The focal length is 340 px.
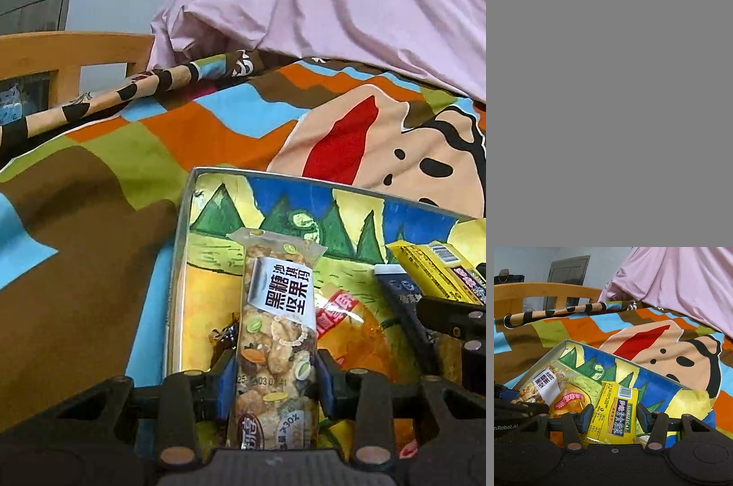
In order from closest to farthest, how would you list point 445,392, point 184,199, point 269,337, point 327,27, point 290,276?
point 445,392 → point 269,337 → point 290,276 → point 184,199 → point 327,27

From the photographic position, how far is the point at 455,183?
0.337m

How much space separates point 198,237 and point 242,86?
0.779 feet

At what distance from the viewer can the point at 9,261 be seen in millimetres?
138

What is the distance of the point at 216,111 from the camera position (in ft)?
1.123

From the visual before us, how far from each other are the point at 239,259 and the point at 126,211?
87mm

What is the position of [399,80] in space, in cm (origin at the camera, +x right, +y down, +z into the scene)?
(23.6, -26.2, 43.7)

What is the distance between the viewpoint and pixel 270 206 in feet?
0.889

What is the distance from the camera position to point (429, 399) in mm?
70

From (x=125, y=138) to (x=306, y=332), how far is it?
0.196 m

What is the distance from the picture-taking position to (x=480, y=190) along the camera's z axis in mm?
339

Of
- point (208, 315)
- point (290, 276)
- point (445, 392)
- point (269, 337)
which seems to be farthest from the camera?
point (208, 315)

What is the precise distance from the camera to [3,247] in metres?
0.140

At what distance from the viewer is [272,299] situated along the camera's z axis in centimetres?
14.6

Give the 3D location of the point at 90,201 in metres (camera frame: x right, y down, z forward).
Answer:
(-0.096, -0.028, 0.194)

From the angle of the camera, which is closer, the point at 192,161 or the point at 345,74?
the point at 192,161

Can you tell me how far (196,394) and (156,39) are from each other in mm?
639

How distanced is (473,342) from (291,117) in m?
0.323

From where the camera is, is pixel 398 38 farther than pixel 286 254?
Yes

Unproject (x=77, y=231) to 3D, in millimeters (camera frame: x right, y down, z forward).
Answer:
(-93, -8, 170)

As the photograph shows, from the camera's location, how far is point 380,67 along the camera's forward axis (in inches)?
18.76

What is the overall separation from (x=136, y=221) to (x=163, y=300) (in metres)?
0.055

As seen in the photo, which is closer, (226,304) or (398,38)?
(226,304)
